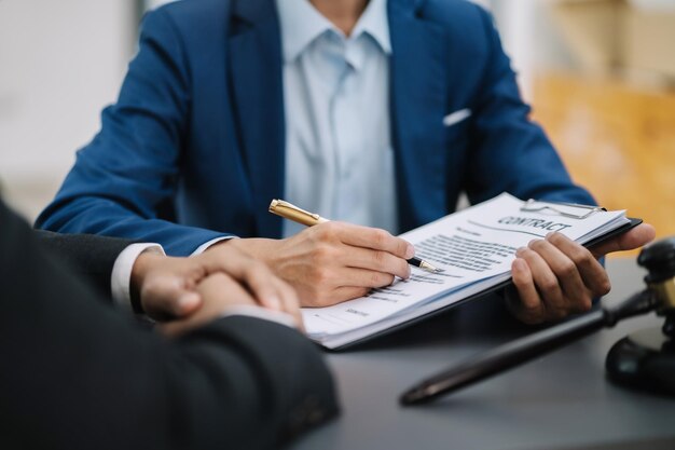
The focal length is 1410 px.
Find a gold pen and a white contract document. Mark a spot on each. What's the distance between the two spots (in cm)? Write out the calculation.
Gold pen: pixel (317, 219), depth ≈ 108.7 cm
White contract document: pixel (460, 264), depth ≈ 103.9 cm
Offset across the image ≈ 11.1 cm
Depth offset = 108.7 - 103.9 = 4.8 cm
Straight-line distance = √(offset across the image² + depth offset²) = √(11.1² + 4.8²) = 12.1 cm
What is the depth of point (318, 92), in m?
1.417
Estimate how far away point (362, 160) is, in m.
1.421
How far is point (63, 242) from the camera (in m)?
1.024
